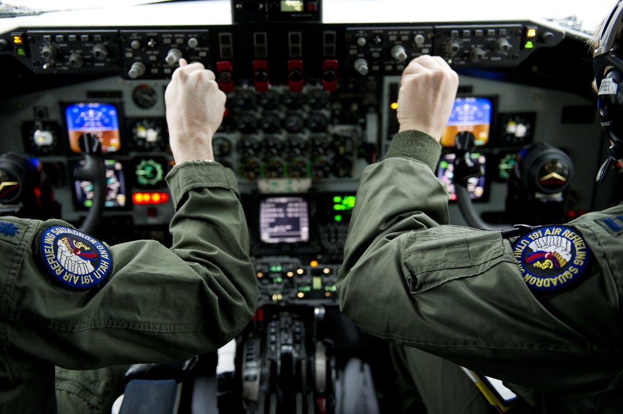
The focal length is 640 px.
Give me a length estimate for the embroidered squadron patch at pixel (73, 258).
[1] 100mm [2] 181mm [3] 55mm
[1] 100mm

Determine the length of the sleeve pocket.
[1] 75mm [2] 132mm
[2] 132mm

Work out how far the sleeve pocket at pixel (448, 255) is from the embroidered squadron patch at pixel (73, 258).
[1] 479mm [2] 292mm
[1] 479mm

